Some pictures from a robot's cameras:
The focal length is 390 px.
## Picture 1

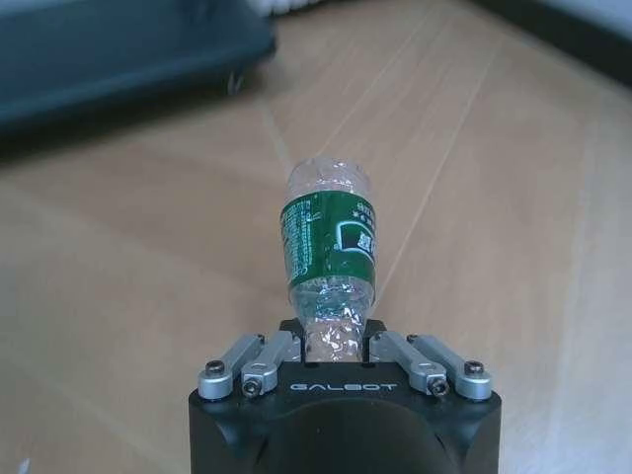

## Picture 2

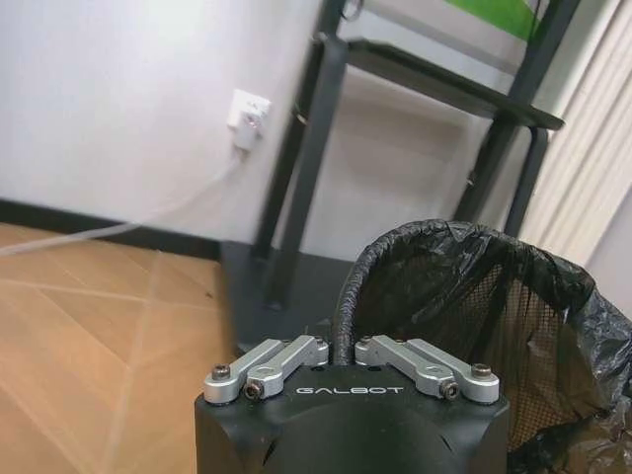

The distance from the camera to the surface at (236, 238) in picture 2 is 104cm.
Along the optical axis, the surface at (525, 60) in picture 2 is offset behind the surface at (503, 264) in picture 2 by 67cm.
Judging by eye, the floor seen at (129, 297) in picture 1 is 34cm from the camera.
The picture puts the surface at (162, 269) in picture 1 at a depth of 36cm.
